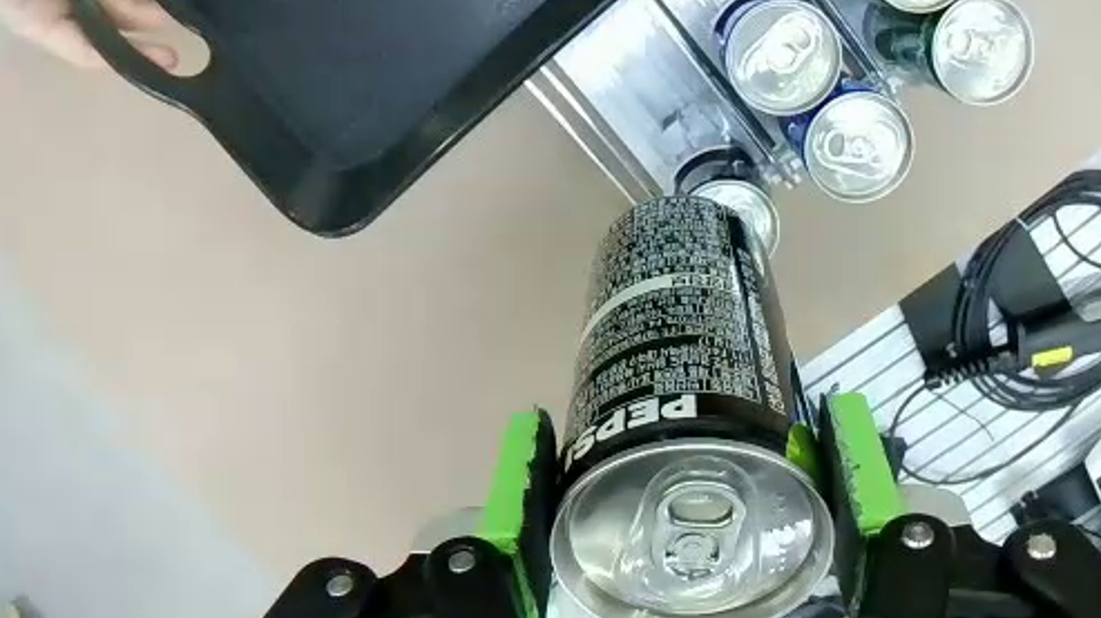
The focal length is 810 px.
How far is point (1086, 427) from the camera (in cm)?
72.0
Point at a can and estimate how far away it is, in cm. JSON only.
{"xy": [688, 527], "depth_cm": 12.7}
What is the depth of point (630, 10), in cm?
47.5
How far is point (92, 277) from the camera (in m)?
0.564
